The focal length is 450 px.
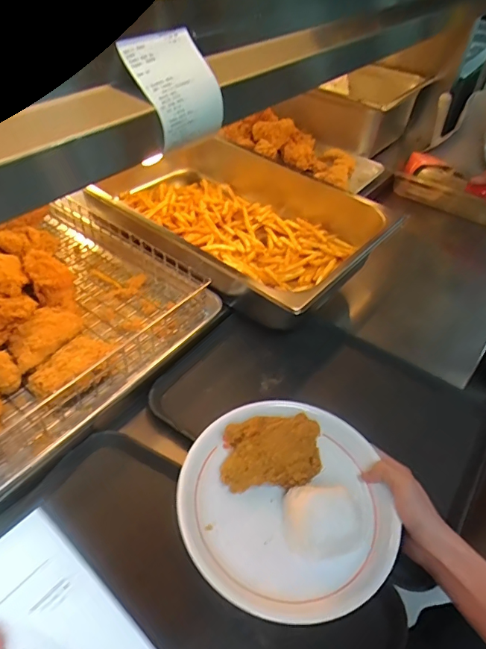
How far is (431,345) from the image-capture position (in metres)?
1.521

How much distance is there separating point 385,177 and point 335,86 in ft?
1.045

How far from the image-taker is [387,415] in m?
0.669

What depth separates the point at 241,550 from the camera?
44.2 cm

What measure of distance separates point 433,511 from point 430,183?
2.547 feet

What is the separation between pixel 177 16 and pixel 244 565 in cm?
97.2

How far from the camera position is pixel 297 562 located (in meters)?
0.432

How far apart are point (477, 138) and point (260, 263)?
56.1cm

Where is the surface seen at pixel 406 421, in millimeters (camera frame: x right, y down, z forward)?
(237, 141, 655)

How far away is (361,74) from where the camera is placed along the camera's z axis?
1108 millimetres

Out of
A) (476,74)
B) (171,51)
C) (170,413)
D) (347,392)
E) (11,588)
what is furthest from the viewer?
(476,74)

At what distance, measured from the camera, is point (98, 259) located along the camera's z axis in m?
0.758

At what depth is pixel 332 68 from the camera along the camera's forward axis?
1.241 metres

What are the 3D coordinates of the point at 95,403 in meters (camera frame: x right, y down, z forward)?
(-0.184, 0.099, 0.564)

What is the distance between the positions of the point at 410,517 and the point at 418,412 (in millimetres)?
226

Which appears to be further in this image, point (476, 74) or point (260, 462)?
point (476, 74)

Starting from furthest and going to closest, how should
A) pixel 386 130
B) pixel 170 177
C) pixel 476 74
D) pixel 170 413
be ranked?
pixel 386 130 > pixel 476 74 > pixel 170 177 > pixel 170 413

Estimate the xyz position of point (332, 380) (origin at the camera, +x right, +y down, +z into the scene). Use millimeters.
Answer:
(138, 86, 701)

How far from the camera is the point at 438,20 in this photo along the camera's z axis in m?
0.977

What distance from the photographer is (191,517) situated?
44.4 centimetres

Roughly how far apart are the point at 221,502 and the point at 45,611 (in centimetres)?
23.8

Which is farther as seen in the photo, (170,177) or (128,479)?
(170,177)
